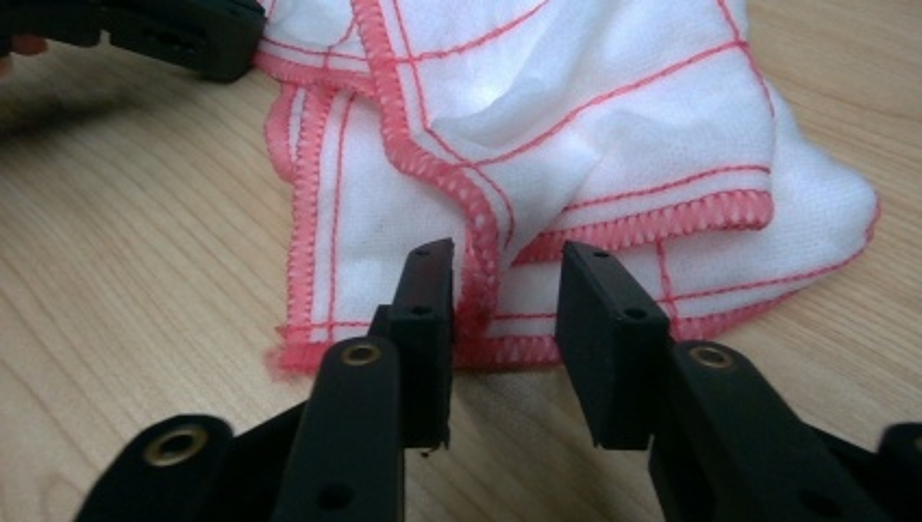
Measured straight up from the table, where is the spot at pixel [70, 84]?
Its height is 0.000 m.
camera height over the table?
It's 0.109 m up.
